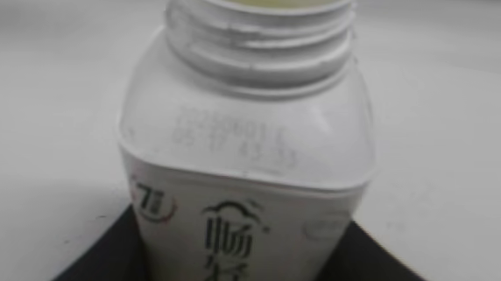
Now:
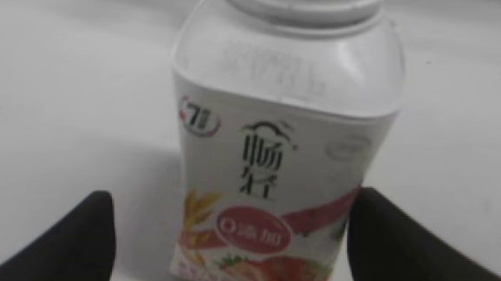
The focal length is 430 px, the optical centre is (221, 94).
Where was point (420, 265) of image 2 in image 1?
on the gripper
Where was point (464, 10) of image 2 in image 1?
[388, 14]
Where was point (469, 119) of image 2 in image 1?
[396, 137]
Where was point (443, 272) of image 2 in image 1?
on the gripper
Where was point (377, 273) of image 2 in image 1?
on the gripper
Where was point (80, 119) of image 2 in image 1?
out of view
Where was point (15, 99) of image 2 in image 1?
out of view
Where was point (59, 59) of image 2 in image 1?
out of view
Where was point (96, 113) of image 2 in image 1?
out of view
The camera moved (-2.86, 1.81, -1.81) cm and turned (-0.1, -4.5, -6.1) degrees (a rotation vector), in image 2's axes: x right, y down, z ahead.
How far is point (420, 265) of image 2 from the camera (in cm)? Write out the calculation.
Match in image 1: it moves with the camera, so can't triangulate
Depth by eye ~ 8.1 cm
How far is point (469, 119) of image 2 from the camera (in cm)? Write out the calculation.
Match in image 1: (396, 137)
Lens distortion: small
With the camera's turn undone = (396, 137) rotated by (0.1, 4.5, 6.1) degrees = (431, 159)
Parallax in y = 159 - 119 = 40 px
Pixels from centre = 159 - 94 = 65 px
Depth = (focal length * move down - pixels from centre * move ahead) / parallax = (430 * 1.81 - 65 * (-1.81)) / 40 = (778.3 - (-117.65)) / 40 = 895.95 / 40 = 22.4 cm
